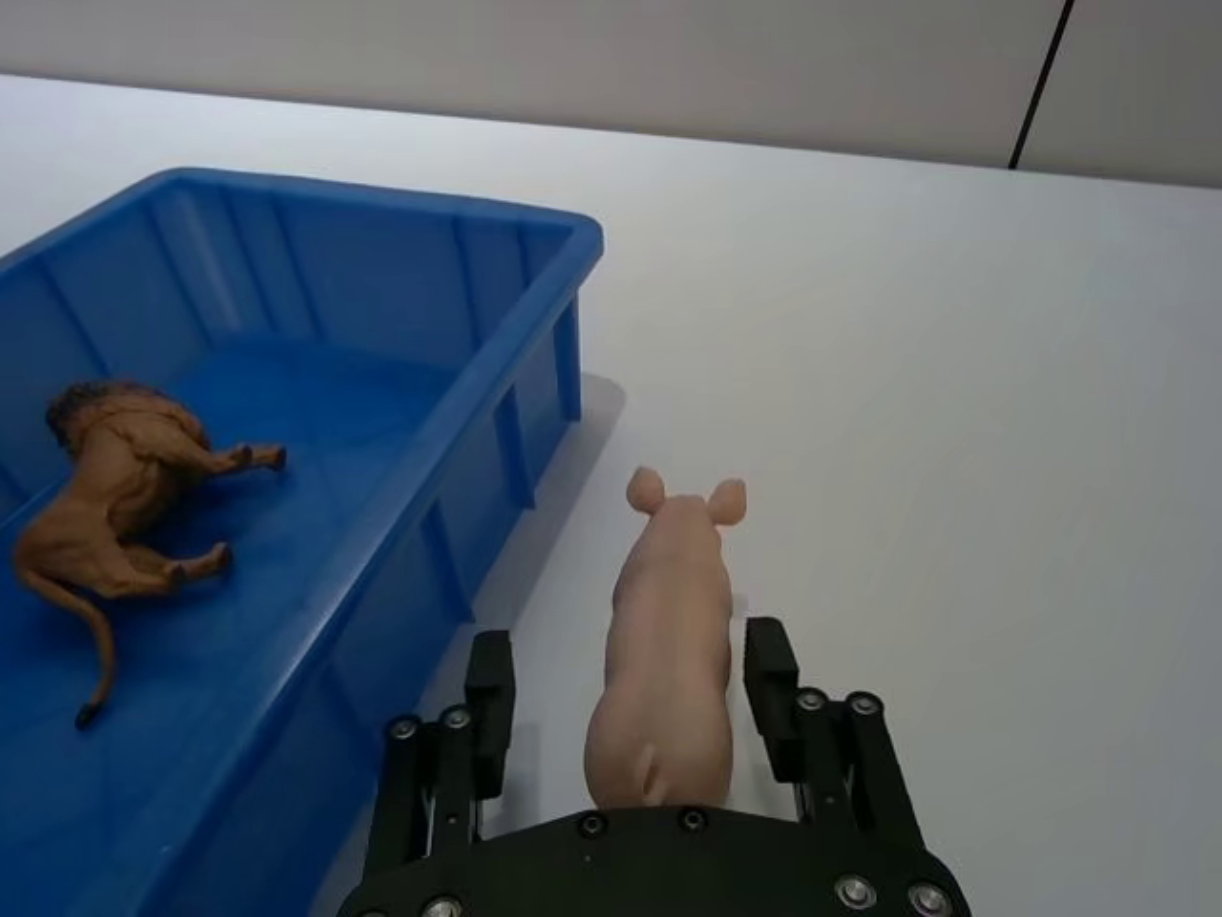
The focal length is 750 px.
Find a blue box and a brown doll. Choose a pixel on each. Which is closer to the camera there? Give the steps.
Blue box: pixel (375, 329), depth ≈ 30.4 cm
Brown doll: pixel (659, 744), depth ≈ 14.7 cm
Depths: 14.7 < 30.4
Answer: brown doll
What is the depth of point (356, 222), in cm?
27.2
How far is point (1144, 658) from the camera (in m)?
0.207
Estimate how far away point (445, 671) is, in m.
0.207
